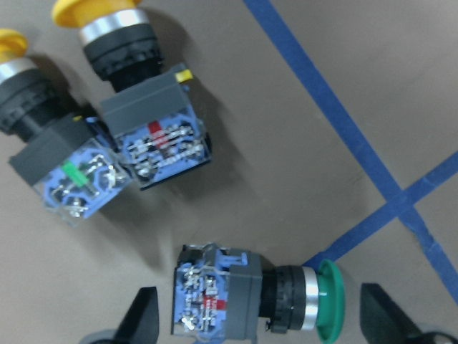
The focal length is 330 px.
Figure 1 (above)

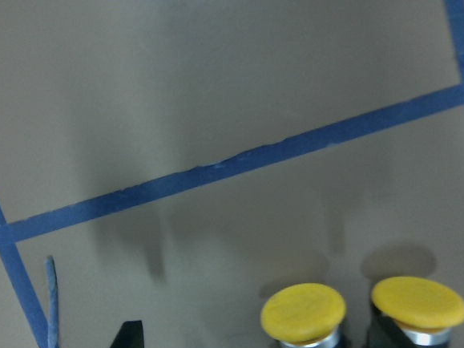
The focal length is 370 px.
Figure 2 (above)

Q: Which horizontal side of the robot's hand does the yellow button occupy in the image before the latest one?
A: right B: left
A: B
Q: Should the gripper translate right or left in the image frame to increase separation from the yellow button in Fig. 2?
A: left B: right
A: A
